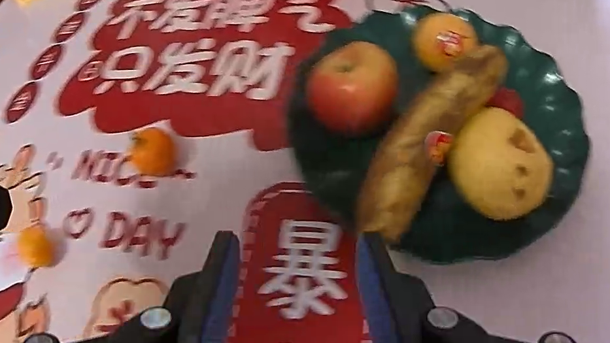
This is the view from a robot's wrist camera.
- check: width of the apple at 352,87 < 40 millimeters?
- No
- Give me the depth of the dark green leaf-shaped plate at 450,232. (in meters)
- Roughly 0.237 meters
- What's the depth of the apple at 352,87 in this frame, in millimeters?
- Roughly 267 millimeters
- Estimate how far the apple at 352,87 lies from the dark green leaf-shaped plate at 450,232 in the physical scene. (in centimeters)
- Roughly 11.6 centimeters
